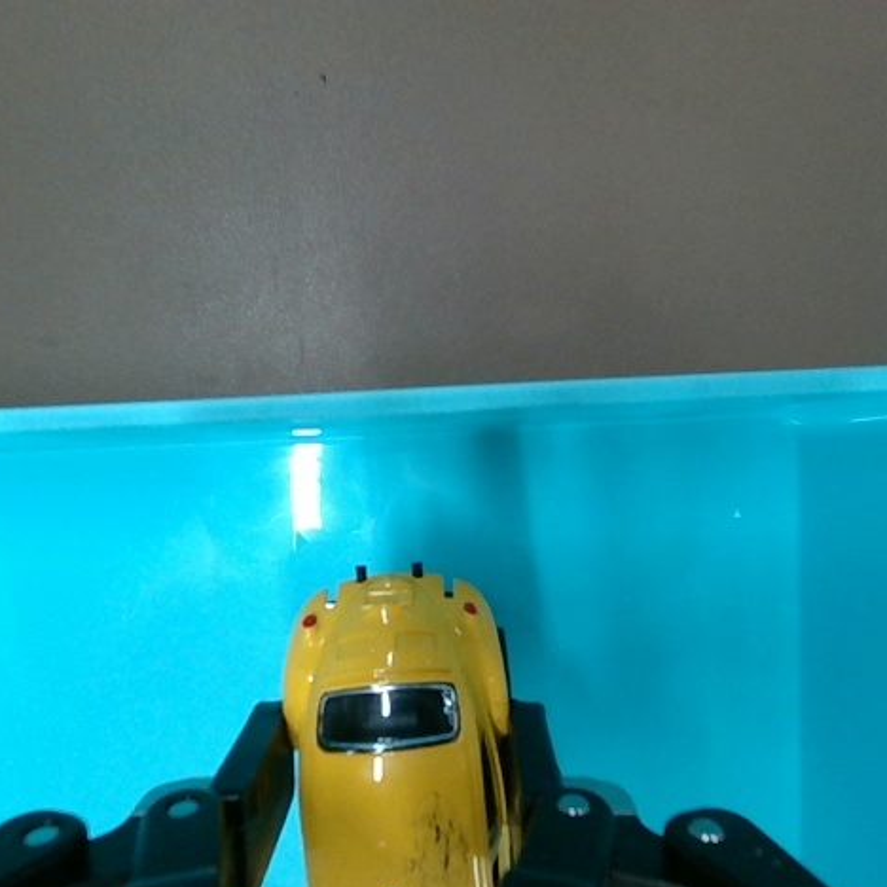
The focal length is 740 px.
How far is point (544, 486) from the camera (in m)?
0.217
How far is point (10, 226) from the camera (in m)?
0.218
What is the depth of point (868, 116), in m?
0.216
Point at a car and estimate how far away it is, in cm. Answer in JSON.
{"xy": [393, 732], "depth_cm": 13.2}
